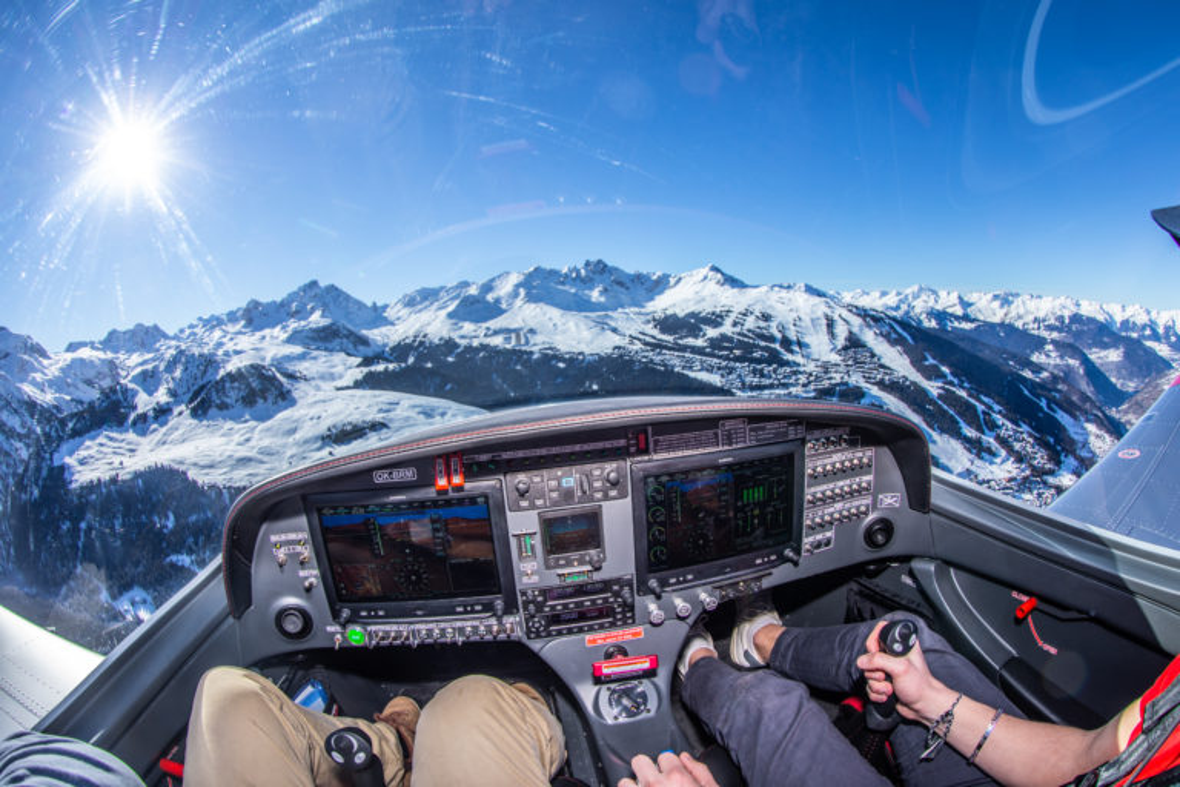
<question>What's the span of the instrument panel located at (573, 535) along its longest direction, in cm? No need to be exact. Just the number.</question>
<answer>102</answer>
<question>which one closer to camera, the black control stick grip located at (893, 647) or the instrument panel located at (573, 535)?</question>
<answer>black control stick grip</answer>
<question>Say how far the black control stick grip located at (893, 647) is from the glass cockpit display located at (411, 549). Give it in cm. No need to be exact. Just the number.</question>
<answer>61</answer>
